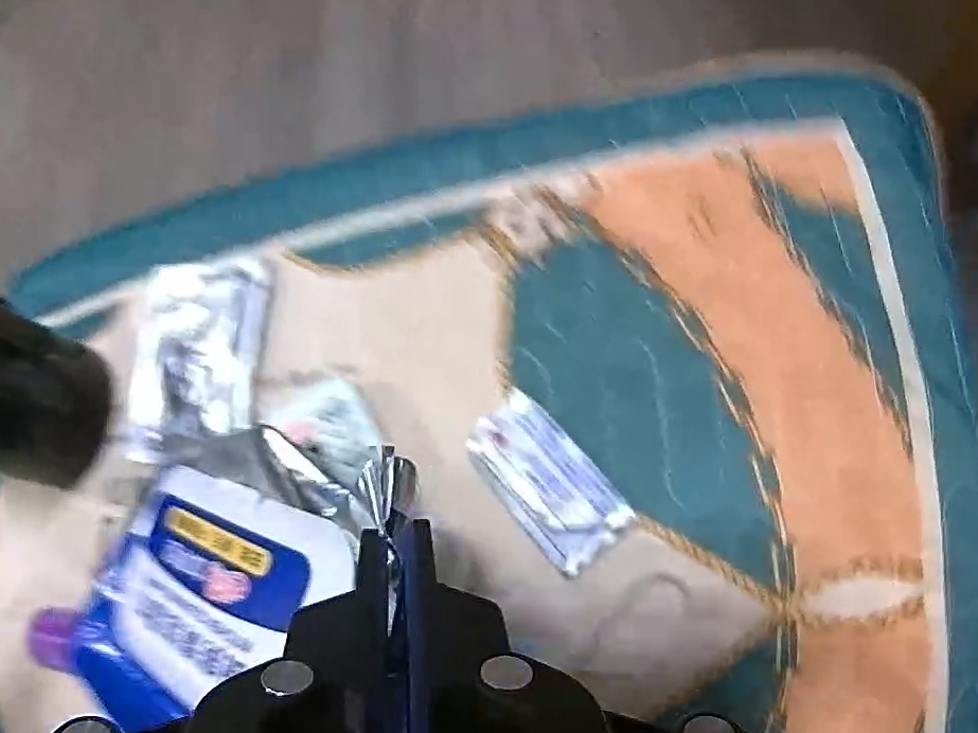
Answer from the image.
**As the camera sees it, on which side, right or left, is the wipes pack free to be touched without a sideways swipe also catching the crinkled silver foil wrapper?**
left

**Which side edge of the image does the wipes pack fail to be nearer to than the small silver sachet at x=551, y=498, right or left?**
right

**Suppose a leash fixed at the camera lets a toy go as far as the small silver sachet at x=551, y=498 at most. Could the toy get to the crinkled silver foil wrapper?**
yes

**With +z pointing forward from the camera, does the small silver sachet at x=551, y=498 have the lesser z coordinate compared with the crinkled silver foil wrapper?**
no

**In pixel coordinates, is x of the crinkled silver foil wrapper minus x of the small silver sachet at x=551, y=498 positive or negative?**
negative

